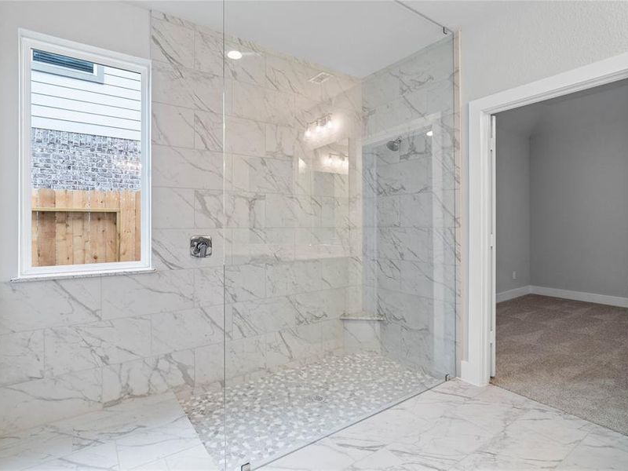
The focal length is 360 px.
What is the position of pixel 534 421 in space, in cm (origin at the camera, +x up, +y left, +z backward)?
(-110, -131, -216)

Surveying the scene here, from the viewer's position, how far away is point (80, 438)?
2037 mm

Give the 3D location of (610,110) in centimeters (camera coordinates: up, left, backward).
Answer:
(165, -390, -482)

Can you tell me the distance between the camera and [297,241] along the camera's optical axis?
6.89 ft

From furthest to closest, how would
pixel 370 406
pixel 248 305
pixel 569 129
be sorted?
pixel 569 129
pixel 370 406
pixel 248 305

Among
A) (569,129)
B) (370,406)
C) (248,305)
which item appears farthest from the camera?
(569,129)

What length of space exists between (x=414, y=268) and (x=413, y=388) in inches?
32.8

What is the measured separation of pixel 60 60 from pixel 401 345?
2.95 meters

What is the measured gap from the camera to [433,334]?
274 cm

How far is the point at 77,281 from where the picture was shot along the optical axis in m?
2.29

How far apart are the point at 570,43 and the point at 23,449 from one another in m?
3.82

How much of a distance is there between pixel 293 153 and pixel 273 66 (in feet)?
1.59

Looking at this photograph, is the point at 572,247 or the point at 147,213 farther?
the point at 572,247

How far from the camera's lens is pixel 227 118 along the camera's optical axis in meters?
1.91

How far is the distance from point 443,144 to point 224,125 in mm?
1683

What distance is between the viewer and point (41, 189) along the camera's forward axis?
228cm

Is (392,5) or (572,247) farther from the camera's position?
(572,247)

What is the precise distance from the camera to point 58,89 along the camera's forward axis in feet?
7.64

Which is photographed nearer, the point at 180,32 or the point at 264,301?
the point at 264,301

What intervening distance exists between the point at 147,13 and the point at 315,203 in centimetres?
180

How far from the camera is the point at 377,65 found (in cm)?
238

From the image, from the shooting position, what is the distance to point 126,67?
253 cm

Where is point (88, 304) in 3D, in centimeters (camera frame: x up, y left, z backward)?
(-44, 143, -231)
